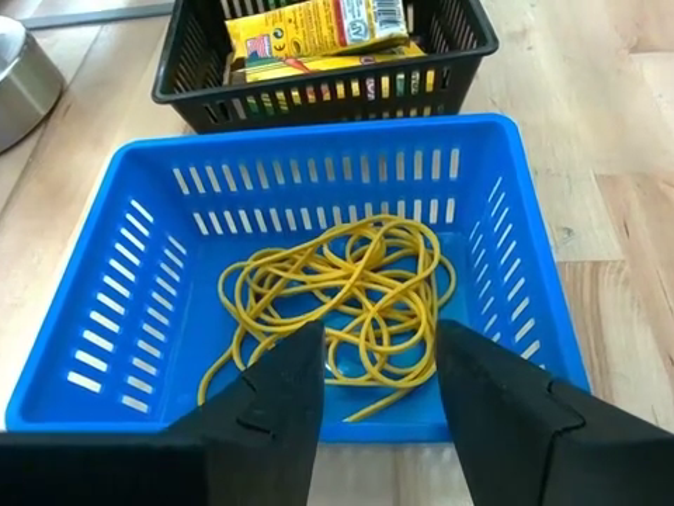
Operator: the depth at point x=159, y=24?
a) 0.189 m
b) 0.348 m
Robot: b)
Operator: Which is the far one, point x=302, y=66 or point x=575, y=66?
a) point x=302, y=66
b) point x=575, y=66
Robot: b)
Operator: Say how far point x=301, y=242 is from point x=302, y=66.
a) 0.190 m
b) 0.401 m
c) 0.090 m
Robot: c)
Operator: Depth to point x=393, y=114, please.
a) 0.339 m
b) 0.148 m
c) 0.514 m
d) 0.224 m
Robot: d)
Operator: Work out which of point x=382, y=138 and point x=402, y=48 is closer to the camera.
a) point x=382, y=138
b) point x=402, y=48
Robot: a)
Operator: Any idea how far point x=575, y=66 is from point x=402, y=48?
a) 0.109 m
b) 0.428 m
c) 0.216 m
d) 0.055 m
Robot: a)
